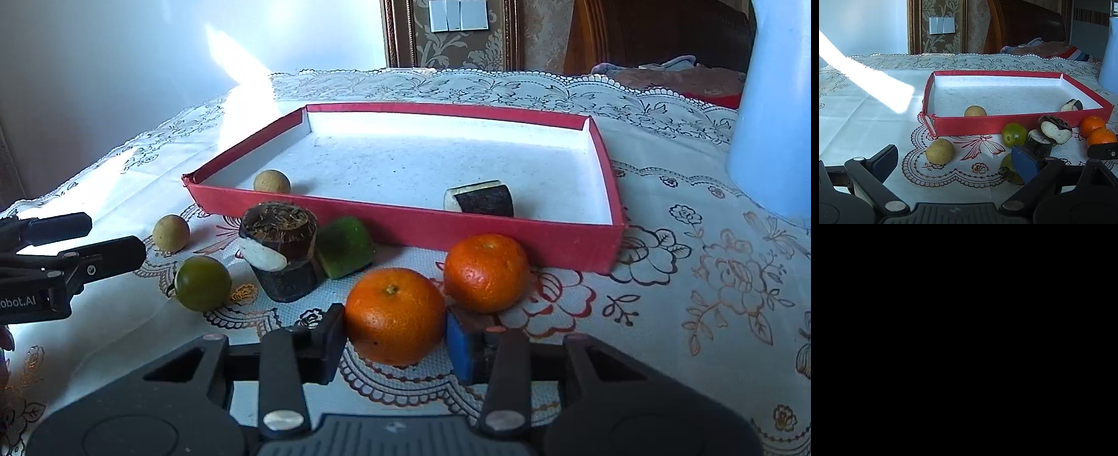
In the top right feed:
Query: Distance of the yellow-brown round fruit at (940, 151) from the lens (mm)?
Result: Roughly 204 mm.
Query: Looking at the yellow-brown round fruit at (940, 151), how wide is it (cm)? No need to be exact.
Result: Roughly 3 cm.
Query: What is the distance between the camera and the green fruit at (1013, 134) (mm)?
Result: Roughly 231 mm.
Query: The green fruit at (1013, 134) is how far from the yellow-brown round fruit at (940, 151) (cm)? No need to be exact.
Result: Roughly 9 cm.
